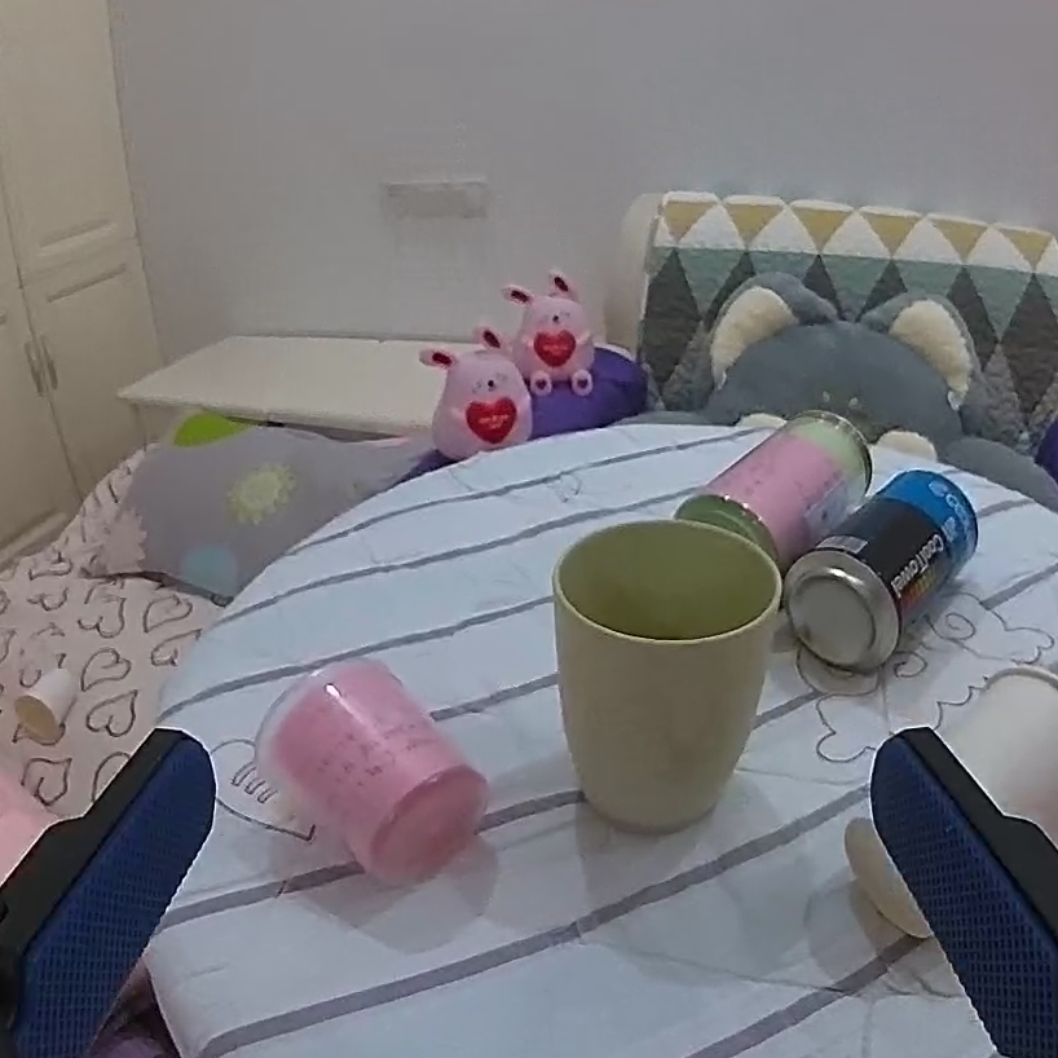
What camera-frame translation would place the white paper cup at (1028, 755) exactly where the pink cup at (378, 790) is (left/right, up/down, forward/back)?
Left by 8.6 inches, down by 0.4 inches, forward by 1.2 inches
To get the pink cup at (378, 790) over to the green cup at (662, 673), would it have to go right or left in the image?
Right
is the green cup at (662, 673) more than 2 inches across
Yep
